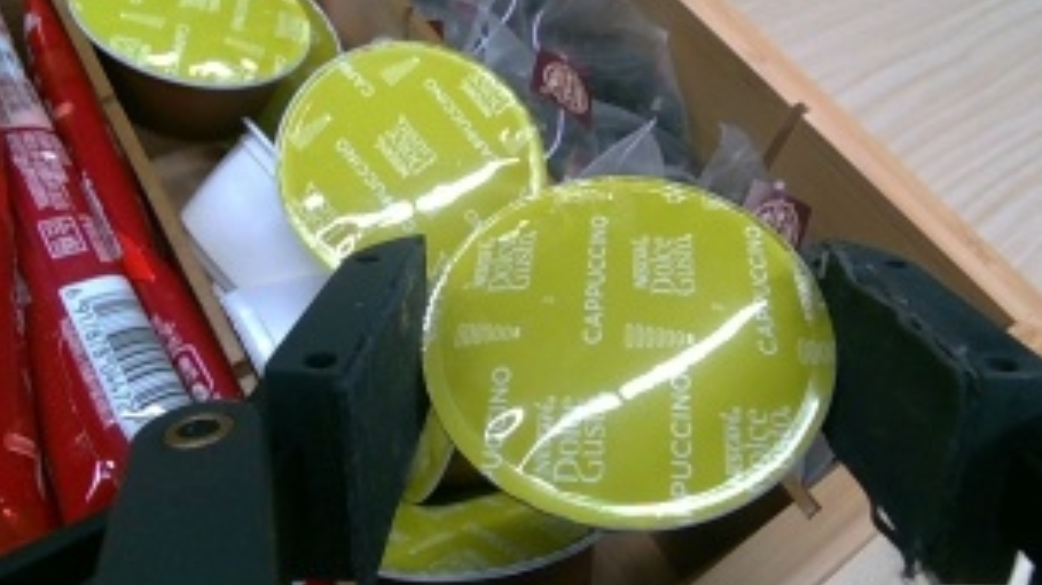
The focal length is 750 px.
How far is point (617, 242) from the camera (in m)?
0.09
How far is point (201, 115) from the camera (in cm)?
17.9
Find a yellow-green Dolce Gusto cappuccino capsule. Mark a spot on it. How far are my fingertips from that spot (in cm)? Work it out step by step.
Where the fingertips would meet: at (620, 308), depth ≈ 11.4 cm
Yellow-green Dolce Gusto cappuccino capsule: at (631, 338), depth ≈ 8.2 cm
Ahead = object depth − fingertip depth = 8.2 − 11.4 = -3.2 cm
Right of the fingertips ≈ -0.2 cm
Down from the fingertips ≈ 0.1 cm
Total distance = √(ahead² + right² + down²) = √((-3.2)² + (-0.2)² + 0.1²) = 3.2 cm
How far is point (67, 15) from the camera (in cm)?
16.7
